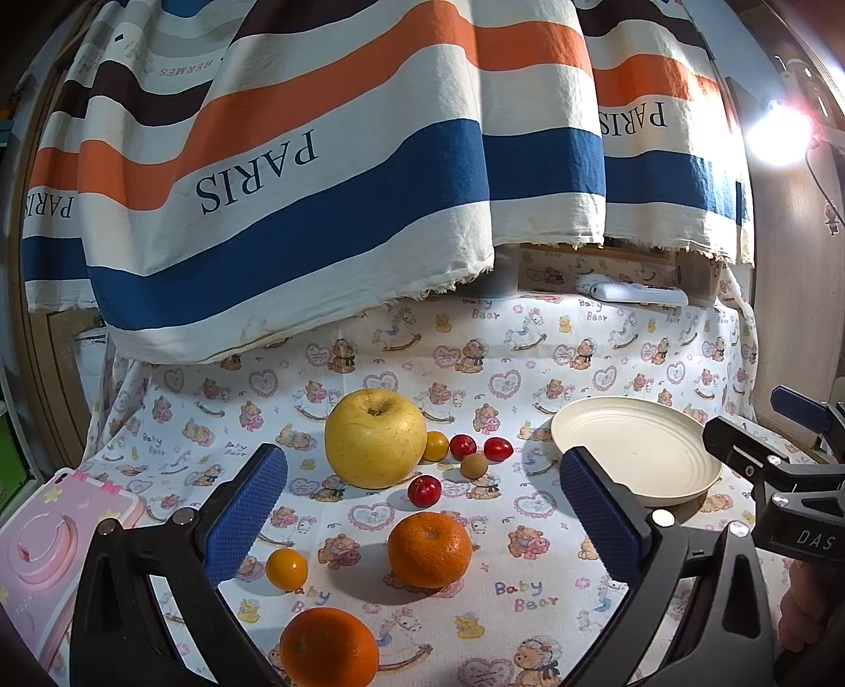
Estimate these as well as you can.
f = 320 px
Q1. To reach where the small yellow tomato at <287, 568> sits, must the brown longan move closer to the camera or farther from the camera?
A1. closer

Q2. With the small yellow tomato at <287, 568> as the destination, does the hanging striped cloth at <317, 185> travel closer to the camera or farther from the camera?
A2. closer

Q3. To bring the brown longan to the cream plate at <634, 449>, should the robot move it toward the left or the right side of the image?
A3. right

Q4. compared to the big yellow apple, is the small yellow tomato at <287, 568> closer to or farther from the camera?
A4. closer

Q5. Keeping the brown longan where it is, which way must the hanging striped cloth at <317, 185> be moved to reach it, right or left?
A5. right

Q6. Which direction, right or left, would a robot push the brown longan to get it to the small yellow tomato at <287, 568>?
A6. left

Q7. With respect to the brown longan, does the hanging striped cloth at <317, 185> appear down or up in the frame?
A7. up

